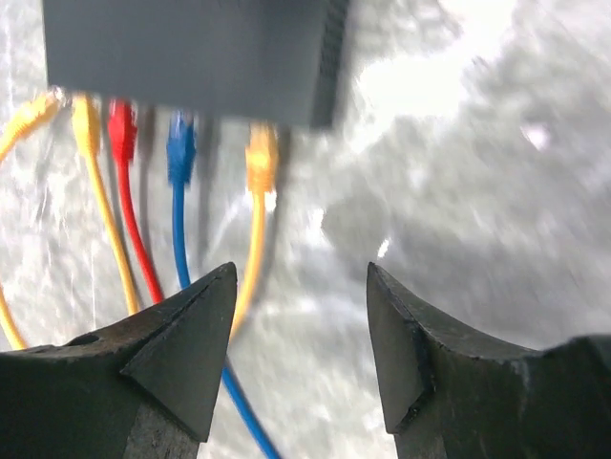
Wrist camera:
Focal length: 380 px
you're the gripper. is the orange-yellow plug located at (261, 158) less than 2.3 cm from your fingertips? No
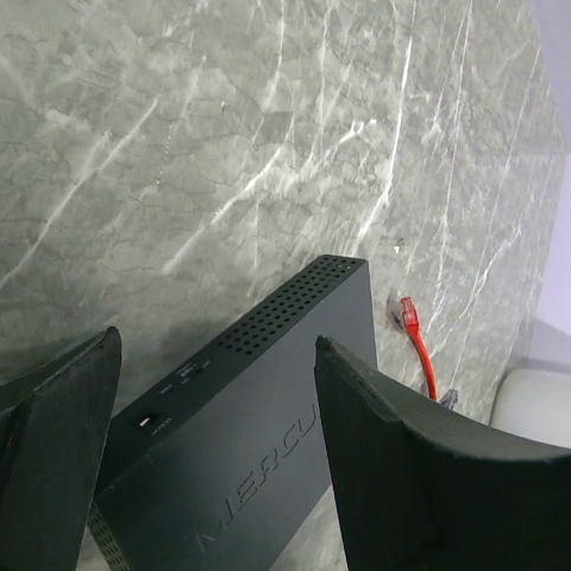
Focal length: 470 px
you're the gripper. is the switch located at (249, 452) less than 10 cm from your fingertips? Yes
